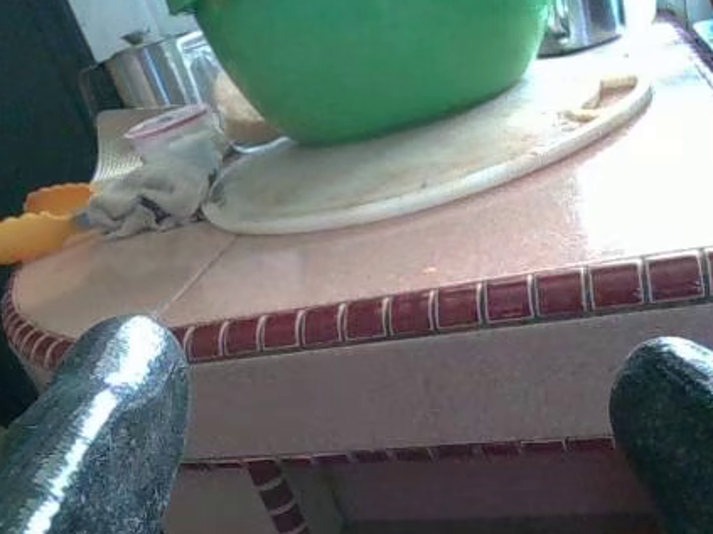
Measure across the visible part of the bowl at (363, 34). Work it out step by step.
Physical size ~ 23.6 cm
Edge pixels: (204, 34), (541, 34)
Apparent size = 541 - 204 = 337 px
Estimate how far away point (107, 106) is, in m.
0.804
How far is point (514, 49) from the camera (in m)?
0.470
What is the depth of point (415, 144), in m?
0.443
